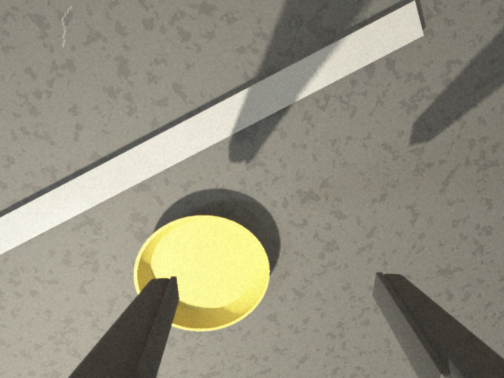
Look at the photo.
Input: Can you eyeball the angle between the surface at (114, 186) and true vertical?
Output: 90 degrees.
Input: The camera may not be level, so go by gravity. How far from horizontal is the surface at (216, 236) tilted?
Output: 0 degrees.
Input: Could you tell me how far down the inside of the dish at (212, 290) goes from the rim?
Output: 9 mm.
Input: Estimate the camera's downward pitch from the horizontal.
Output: 71 degrees.
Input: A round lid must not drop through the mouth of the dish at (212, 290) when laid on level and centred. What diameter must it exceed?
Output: 66 mm.
